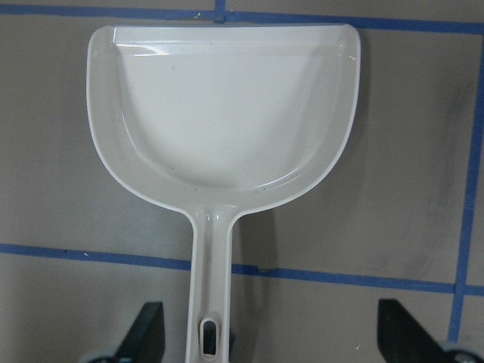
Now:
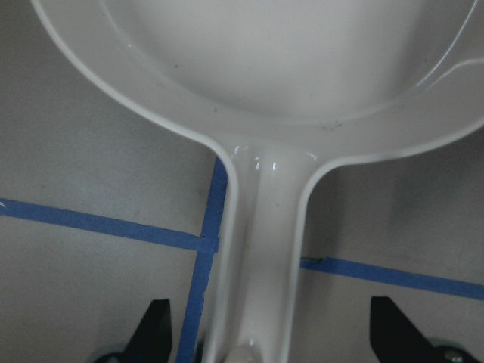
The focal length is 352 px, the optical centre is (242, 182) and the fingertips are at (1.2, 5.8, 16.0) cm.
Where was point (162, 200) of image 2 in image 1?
[174, 243]
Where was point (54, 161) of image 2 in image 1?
[112, 227]
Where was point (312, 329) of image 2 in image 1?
[275, 316]
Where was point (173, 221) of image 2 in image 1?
[181, 254]
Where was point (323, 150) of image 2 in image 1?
[242, 206]
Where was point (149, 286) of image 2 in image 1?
[172, 296]
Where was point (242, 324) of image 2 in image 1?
[210, 302]
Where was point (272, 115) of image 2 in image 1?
[227, 188]
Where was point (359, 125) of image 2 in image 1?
[273, 188]
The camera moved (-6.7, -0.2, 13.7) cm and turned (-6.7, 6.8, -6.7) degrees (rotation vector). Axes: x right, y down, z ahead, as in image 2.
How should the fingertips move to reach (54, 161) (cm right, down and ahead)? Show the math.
Same point in image 1: (112, 227)
Lens distortion: small
With the camera's turn undone = (112, 227) rotated by (6.7, -6.8, 6.7) degrees = (61, 168)
Parallax in x = 61 - 54 = 7 px, too small to triangulate
Depth ≈ 19.5 cm
Right of the camera = (x - centre x) · depth / focal length = (54 - 242) · 19.5 / 352 = -10.4 cm
Down from the camera = (y - centre y) · depth / focal length = (161 - 182) · 19.5 / 352 = -1.2 cm
From the fingertips = (right, down, depth) - fingertips = (-10.4, -1.2, 19.5) - (1.2, 5.8, 16.0) = (-11.6, -7.0, 3.5) cm
Between the fingers? no
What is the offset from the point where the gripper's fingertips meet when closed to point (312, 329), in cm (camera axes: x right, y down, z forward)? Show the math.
Same point in image 1: (275, 316)
Lens distortion: small
With the camera's turn undone = (275, 316) rotated by (6.7, -6.8, 6.7) degrees = (220, 271)
Parallax in x = 220 - 312 = -92 px
Pixels from centre = 220 - 242 = -22 px
Depth = (focal length · move right - pixels from centre · move ahead) / parallax = (352 · (-6.7) - (-22) · 13.7) / (-92) = (-2358.4 - (-301.4)) / (-92) = -2057 / (-92) = 22.4 cm
Right of the camera = (x - centre x) · depth / focal length = (312 - 242) · 22.4 / 352 = 4.5 cm
Down from the camera = (y - centre y) · depth / focal length = (329 - 182) · 22.4 / 352 = 9.4 cm
From the fingertips = (right, down, depth) - fingertips = (4.5, 9.4, 22.4) - (1.2, 5.8, 16.0) = (3.3, 3.6, 6.4) cm
Between the fingers? no
